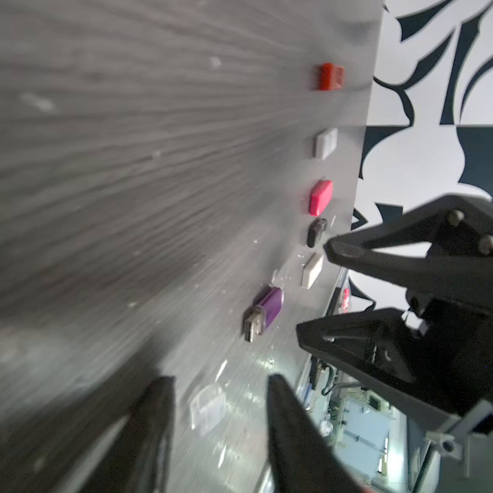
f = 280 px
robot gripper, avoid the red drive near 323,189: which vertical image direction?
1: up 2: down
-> 2
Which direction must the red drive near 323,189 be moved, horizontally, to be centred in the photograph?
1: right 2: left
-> 2
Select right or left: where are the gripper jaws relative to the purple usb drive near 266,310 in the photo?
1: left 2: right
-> 1
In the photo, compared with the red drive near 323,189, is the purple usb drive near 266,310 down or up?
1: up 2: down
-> 2
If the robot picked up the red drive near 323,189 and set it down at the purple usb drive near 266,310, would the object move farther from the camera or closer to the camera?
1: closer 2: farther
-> 1
